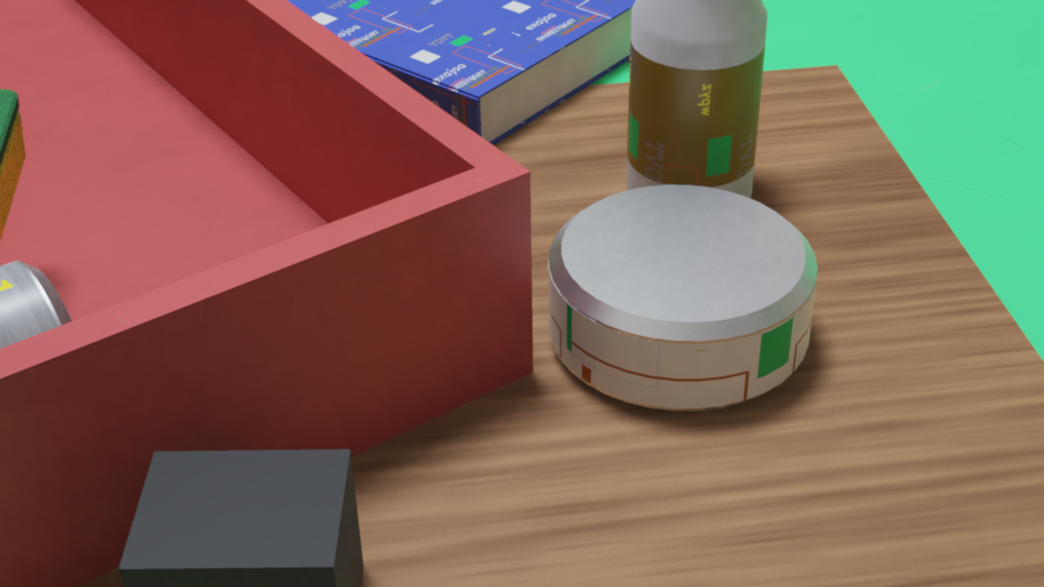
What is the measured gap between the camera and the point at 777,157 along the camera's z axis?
1.880ft

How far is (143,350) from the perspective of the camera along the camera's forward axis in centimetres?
37.1

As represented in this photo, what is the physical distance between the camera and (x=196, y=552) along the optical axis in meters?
0.35

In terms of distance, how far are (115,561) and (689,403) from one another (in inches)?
6.81

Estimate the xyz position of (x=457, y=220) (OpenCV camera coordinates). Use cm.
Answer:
(-1.9, -2.1, 41.5)

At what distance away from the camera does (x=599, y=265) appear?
45.4cm

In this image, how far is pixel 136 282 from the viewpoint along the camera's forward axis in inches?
19.93

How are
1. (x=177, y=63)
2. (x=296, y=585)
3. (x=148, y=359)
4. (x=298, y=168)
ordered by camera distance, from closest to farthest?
(x=296, y=585), (x=148, y=359), (x=298, y=168), (x=177, y=63)

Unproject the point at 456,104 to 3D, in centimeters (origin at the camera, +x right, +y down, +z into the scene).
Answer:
(-2.6, -7.4, 57.3)

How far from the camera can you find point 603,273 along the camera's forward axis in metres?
0.45

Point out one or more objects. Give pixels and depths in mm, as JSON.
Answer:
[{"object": "can", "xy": [681, 297], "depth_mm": 440}]

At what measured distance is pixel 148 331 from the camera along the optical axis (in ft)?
1.21

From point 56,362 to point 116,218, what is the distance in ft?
0.62

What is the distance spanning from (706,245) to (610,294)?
41mm

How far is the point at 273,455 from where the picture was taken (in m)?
0.37

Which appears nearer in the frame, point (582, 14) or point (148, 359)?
point (148, 359)

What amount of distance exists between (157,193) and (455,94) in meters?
0.12

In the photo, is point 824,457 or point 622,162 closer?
point 824,457
